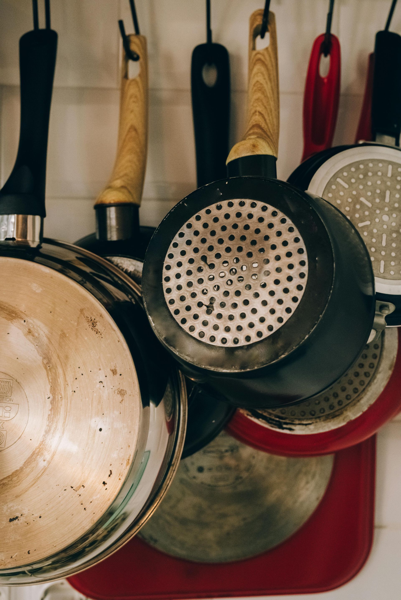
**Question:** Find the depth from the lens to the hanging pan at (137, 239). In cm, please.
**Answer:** approx. 53.0 centimeters

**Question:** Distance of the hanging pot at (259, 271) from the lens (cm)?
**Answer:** approx. 40.1 centimeters

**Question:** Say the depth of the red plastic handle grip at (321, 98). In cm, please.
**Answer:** approx. 57.4 centimeters

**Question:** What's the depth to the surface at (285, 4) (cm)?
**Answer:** approx. 60.2 centimeters

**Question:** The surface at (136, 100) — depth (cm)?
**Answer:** approx. 54.6 centimeters

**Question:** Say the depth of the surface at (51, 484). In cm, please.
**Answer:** approx. 42.9 centimeters

